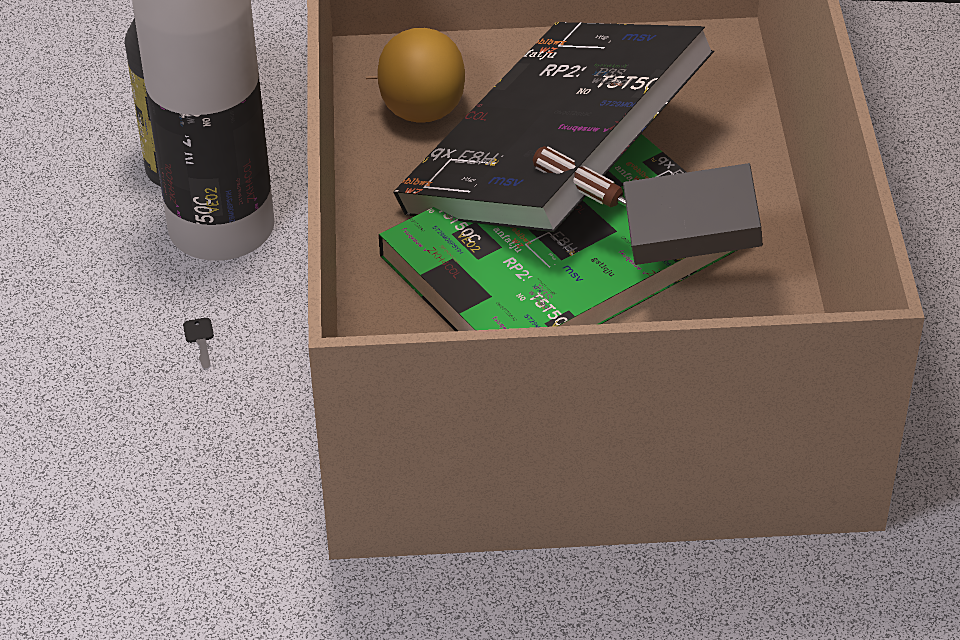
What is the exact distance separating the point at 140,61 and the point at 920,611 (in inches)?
29.17

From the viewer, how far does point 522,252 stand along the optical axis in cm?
177.9

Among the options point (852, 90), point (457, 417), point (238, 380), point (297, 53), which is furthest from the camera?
point (297, 53)

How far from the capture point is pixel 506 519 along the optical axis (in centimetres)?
158.1

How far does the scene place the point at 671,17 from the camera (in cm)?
201.9

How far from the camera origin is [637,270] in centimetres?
176.3

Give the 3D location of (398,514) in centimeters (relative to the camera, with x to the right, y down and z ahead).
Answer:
(-5.7, 13.6, 157.0)

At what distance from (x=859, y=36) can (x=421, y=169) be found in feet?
1.445

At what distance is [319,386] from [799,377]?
318 millimetres

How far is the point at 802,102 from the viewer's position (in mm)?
1816

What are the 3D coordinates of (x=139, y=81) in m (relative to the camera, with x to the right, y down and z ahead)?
(-0.274, -0.192, 1.802)

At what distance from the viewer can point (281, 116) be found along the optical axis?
6.369 feet

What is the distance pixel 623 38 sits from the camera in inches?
74.15

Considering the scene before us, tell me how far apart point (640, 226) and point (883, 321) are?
29.6 cm

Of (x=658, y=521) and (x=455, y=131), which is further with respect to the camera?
(x=455, y=131)

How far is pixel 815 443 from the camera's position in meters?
1.541

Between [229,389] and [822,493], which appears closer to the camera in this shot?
[822,493]

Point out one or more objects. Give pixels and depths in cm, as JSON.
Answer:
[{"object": "book", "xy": [561, 110], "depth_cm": 182.9}, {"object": "screwdriver", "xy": [582, 177], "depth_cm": 174.8}]
